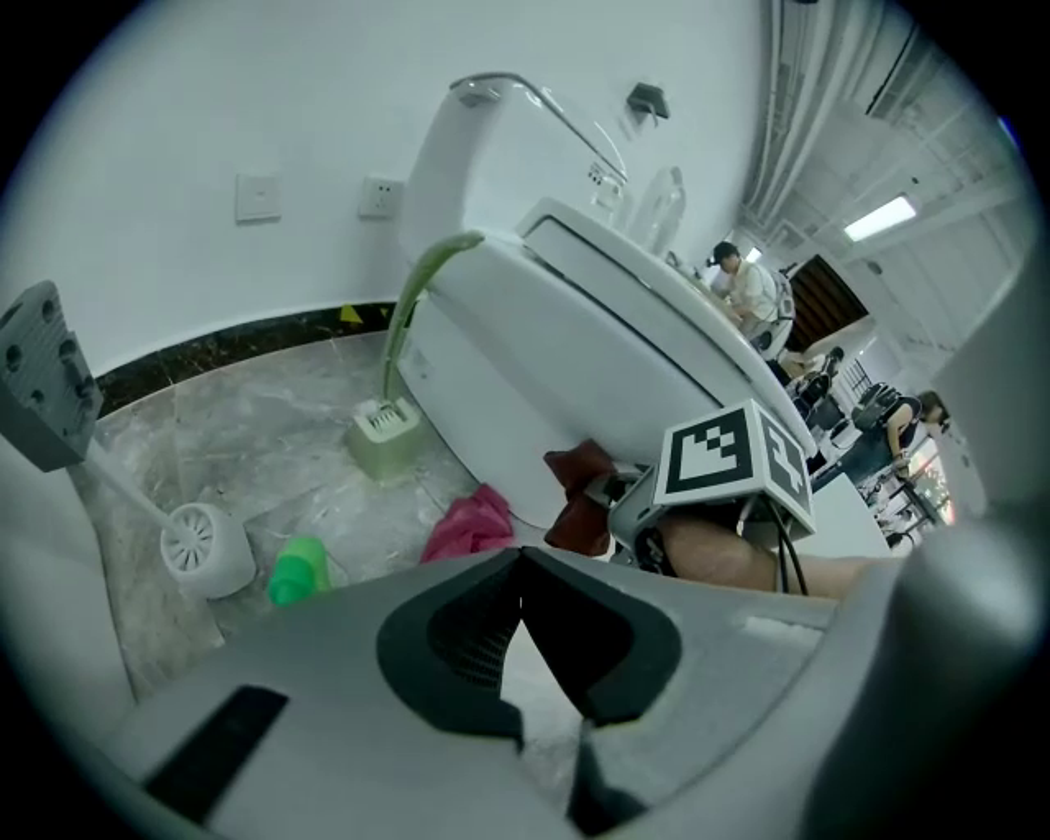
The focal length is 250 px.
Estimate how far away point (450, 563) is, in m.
0.088
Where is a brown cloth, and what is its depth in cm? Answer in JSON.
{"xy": [581, 529], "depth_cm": 25.0}
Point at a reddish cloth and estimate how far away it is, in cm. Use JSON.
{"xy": [476, 524], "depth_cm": 40.5}
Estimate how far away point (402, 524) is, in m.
0.372
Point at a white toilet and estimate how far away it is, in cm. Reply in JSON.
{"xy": [555, 337], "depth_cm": 23.0}
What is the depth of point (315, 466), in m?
0.356
